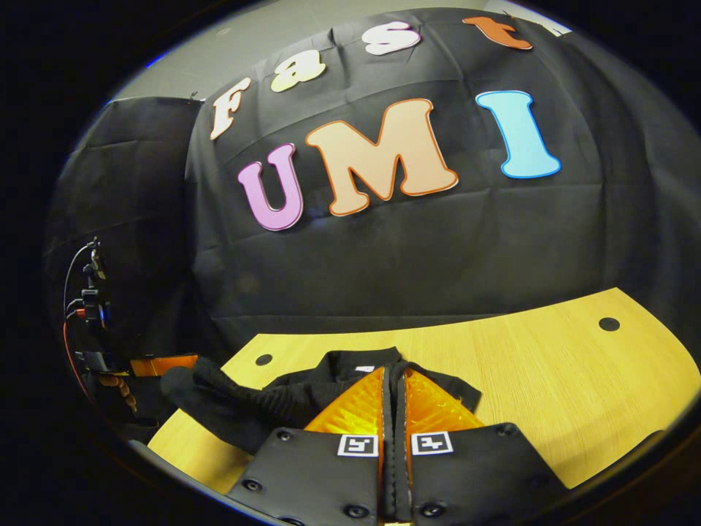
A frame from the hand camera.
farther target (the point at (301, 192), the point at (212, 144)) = point at (212, 144)
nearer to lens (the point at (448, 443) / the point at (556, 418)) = point at (448, 443)
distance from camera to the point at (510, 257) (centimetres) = 52.2
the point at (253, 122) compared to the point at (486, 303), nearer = point at (486, 303)
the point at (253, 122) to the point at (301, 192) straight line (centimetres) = 42.6
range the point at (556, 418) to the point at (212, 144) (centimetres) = 142.6
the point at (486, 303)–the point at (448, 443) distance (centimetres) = 63.5
